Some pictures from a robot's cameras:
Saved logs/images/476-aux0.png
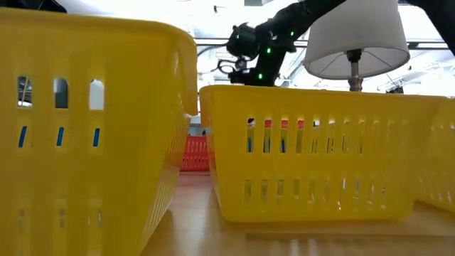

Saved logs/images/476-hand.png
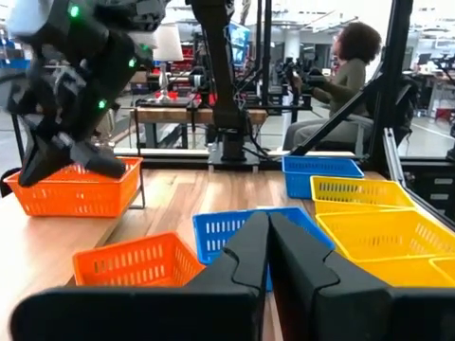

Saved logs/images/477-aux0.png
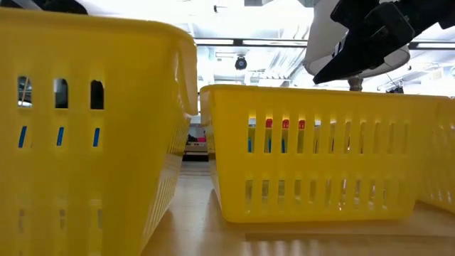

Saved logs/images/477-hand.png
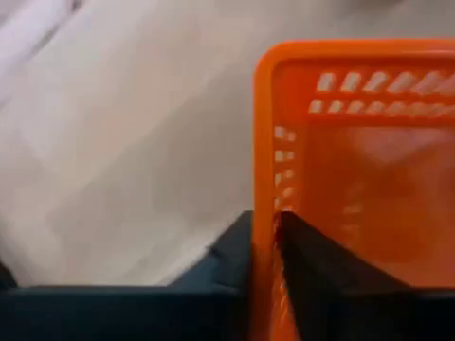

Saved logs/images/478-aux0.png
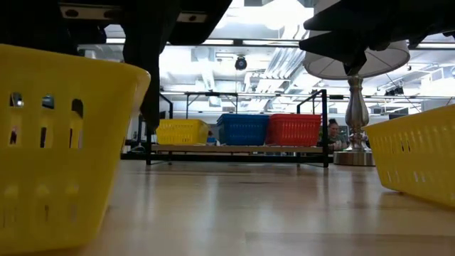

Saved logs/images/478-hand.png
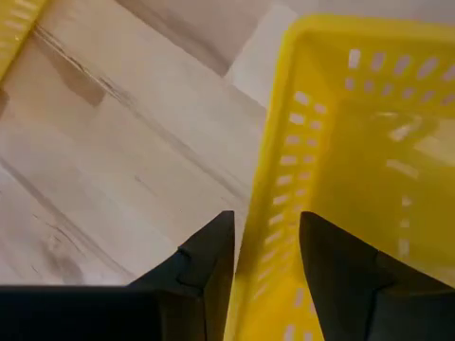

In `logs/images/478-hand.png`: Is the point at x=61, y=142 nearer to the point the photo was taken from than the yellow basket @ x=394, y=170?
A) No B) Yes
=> A
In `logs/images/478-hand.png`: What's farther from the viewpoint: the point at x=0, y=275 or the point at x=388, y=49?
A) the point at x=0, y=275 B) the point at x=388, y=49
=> A
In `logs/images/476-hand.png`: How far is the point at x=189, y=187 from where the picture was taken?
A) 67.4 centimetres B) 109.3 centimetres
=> A
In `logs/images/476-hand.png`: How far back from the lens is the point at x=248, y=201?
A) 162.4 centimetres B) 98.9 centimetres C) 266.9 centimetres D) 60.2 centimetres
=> D
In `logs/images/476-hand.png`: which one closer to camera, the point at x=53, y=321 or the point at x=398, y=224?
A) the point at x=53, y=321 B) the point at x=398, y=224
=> A
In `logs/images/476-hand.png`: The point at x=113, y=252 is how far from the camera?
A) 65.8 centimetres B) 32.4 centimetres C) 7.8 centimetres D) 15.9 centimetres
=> B
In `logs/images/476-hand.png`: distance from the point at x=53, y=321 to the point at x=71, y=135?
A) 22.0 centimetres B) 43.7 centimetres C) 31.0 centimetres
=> C
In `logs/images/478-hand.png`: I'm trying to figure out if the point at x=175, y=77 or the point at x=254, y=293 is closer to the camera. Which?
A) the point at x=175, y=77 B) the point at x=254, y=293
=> B
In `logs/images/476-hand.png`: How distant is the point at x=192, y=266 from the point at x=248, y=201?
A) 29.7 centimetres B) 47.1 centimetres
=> A
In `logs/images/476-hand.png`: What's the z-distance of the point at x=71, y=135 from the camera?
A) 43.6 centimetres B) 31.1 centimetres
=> B
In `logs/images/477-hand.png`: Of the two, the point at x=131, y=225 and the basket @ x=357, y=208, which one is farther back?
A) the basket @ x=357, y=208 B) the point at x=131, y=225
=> B
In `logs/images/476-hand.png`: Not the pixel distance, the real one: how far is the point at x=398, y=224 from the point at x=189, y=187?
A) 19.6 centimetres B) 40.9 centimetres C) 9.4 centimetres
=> B
